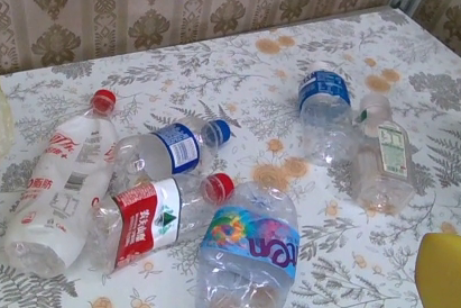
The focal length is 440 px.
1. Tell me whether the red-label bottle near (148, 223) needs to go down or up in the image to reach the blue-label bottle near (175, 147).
up
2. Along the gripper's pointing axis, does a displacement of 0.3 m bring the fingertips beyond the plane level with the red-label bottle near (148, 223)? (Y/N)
Y
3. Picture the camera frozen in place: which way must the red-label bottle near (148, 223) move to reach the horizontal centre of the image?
right
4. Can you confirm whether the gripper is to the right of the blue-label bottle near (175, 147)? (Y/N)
Y
